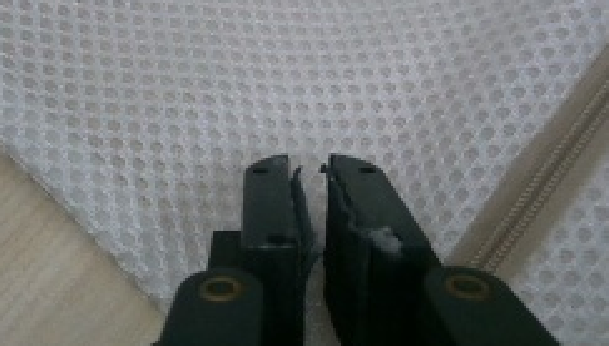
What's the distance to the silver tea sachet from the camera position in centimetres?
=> Not found.
